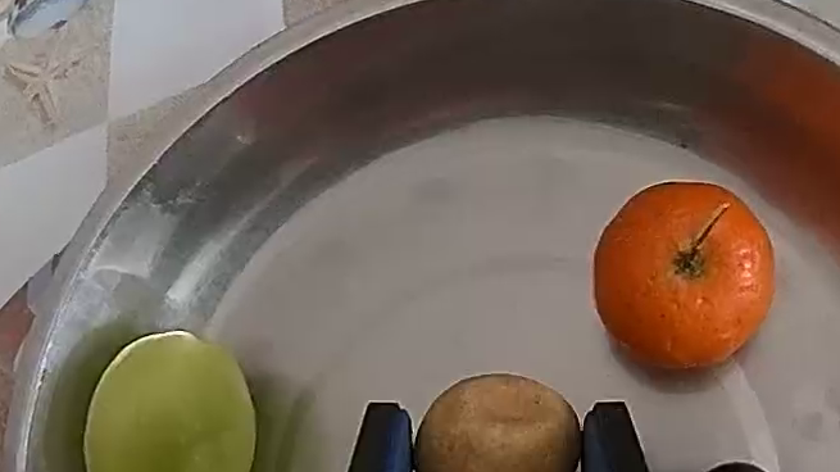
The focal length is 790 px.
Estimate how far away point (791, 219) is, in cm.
16.4
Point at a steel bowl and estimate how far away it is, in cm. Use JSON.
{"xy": [380, 208], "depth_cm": 19.1}
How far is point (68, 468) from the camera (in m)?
0.164
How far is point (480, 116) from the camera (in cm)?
18.9
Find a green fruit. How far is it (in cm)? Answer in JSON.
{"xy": [173, 417], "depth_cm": 15.5}
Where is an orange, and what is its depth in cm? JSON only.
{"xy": [680, 266], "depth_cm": 14.2}
